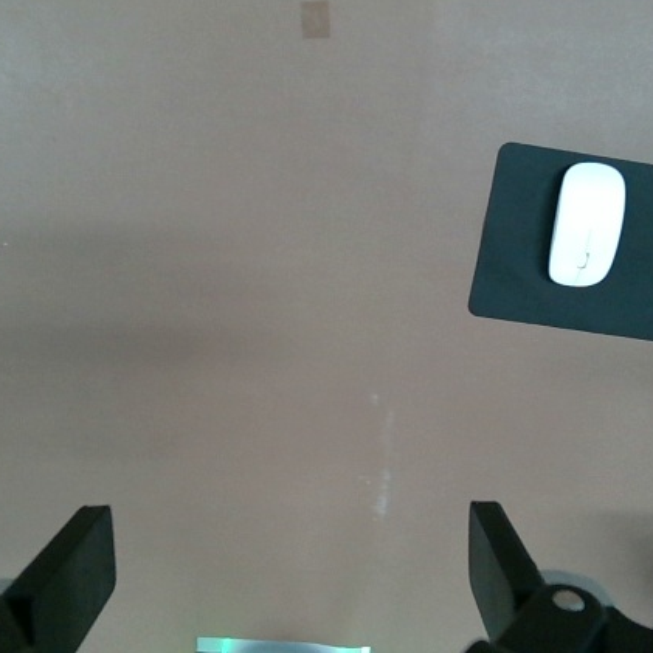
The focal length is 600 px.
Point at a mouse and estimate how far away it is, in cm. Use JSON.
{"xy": [594, 191], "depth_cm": 52.5}
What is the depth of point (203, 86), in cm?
52.5
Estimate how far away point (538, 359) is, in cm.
58.7
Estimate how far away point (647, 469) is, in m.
0.614
